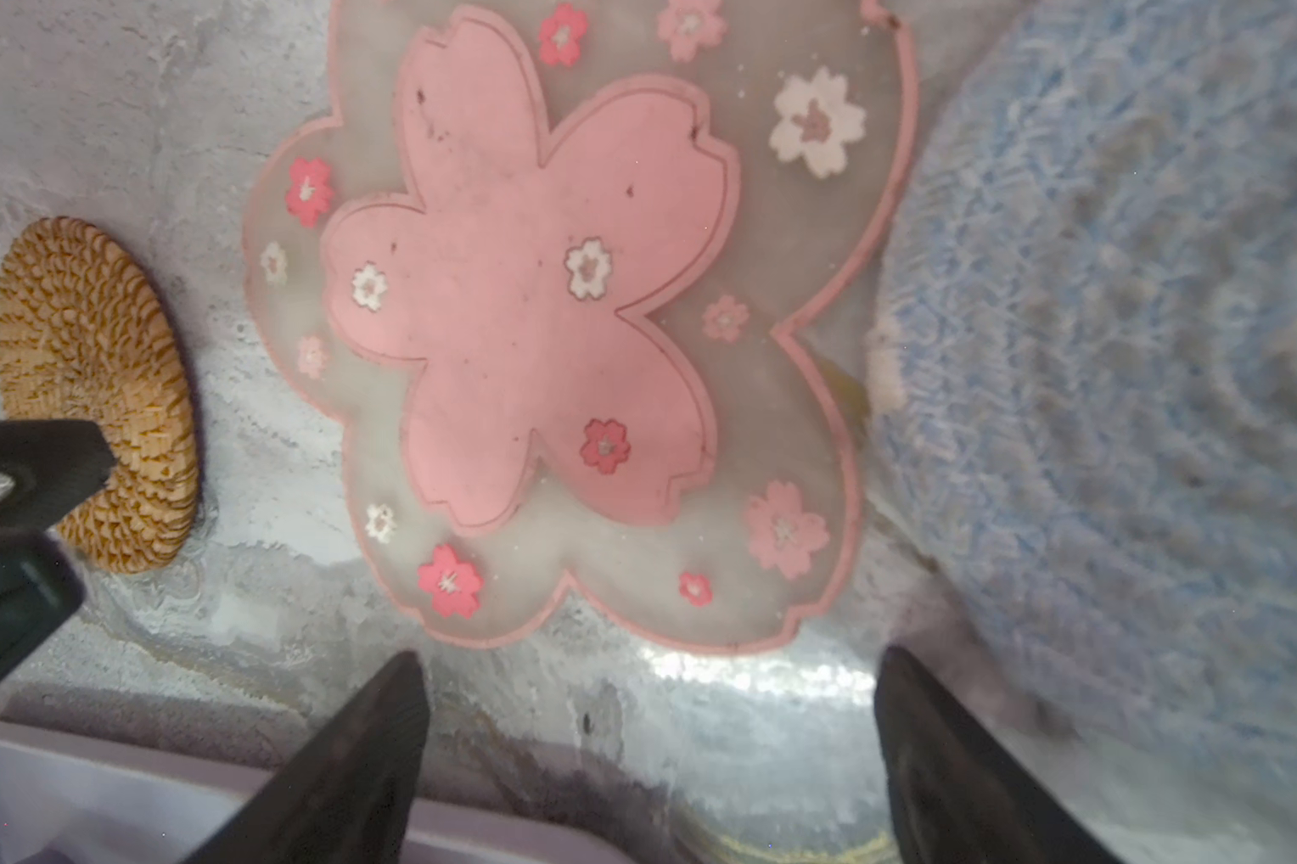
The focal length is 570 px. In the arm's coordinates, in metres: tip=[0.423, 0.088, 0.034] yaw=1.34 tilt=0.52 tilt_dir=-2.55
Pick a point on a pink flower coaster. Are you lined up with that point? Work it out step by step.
Pink flower coaster: at (569, 218)
Where the gripper would land: (683, 623)
Offset right in the picture ≈ -0.022 m
Offset up in the picture ≈ 0.074 m
Picture right, in the arm's axes = (cos(yaw), sin(yaw)) = (cos(1.34), sin(1.34)) = (0.229, 0.973)
Picture up, in the arm's axes = (-sin(yaw), cos(yaw)) = (-0.973, 0.229)
Move = offset right × picture right + offset up × picture up = -0.022 × (0.229, 0.973) + 0.074 × (-0.973, 0.229) = (-0.077, -0.004) m
Goal = tip + move = (0.423, 0.088) + (-0.077, -0.004) = (0.346, 0.084) m
Length of the move = √((-0.077)² + (-0.004)²) = 0.077 m
Lined up (within 0.02 m)? 0.077 ≥ 0.02, so no
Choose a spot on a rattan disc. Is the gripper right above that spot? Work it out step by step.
Rattan disc: at (89, 360)
Where the gripper would land: (683, 623)
Offset right in the picture ≈ -0.192 m
Offset up in the picture ≈ 0.040 m
Picture right, in the arm's axes = (cos(yaw), sin(yaw)) = (cos(1.34), sin(1.34)) = (0.229, 0.973)
Picture up, in the arm's axes = (-sin(yaw), cos(yaw)) = (-0.973, 0.229)
Move = offset right × picture right + offset up × picture up = -0.192 × (0.229, 0.973) + 0.040 × (-0.973, 0.229) = (-0.083, -0.178) m
Goal = tip + move = (0.423, 0.088) + (-0.083, -0.178) = (0.340, -0.090) m
Length of the move = √((-0.083)² + (-0.178)²) = 0.196 m
Lined up (within 0.02 m)? 0.196 ≥ 0.02, so no
